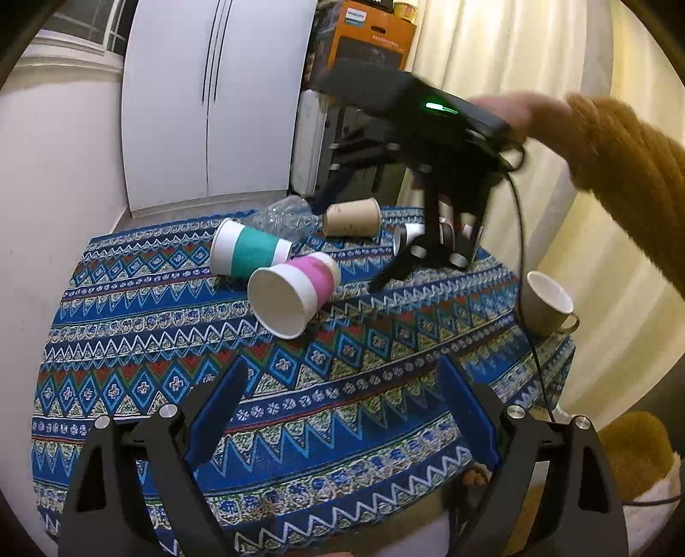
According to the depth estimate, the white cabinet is 100.3 centimeters from the camera.
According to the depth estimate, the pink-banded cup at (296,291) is 23.5 centimeters from the camera.
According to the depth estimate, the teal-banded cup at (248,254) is 29.2 centimeters from the camera.
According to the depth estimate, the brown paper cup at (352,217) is 42.0 centimeters from the camera.
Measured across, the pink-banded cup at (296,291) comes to 6.7 centimeters.
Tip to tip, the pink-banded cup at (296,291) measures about 9.9 centimeters.
